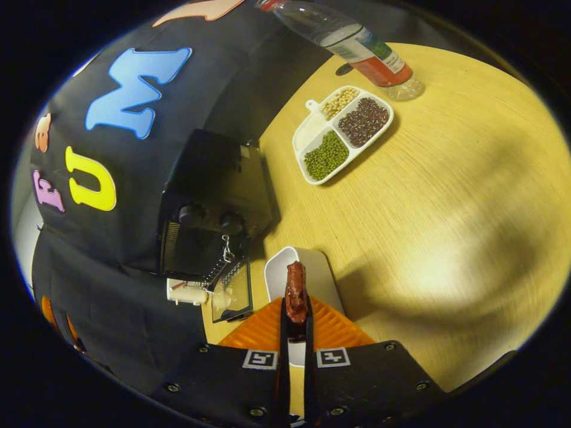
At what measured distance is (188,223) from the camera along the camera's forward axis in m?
0.25

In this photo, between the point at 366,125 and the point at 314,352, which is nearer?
the point at 314,352

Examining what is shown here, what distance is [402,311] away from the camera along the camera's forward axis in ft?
0.40

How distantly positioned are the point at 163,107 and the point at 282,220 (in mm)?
491

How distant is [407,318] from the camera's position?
11.4cm

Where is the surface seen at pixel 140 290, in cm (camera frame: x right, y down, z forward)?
(-78.8, 45.7, 71.9)

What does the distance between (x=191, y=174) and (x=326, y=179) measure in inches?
7.61

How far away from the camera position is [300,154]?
280 mm

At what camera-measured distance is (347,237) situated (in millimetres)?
198

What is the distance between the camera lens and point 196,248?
344mm

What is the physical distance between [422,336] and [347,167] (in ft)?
0.73

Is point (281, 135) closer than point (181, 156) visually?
No

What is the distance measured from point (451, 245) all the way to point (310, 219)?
7.06 inches

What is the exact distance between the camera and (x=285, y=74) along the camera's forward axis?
368 mm

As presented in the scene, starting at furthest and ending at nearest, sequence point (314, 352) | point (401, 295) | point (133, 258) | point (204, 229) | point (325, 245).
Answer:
point (133, 258)
point (204, 229)
point (325, 245)
point (401, 295)
point (314, 352)

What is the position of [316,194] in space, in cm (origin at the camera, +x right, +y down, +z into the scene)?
(4.2, -3.0, 25.9)

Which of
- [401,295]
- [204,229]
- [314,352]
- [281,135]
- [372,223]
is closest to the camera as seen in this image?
[314,352]

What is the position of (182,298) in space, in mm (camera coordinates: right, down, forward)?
(-392, 356, 581)

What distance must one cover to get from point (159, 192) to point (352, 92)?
2.222 feet

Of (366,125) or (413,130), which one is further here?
(366,125)

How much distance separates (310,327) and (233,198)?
229 millimetres

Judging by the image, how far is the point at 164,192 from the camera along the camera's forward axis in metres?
0.21

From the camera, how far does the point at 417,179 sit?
14.1 cm
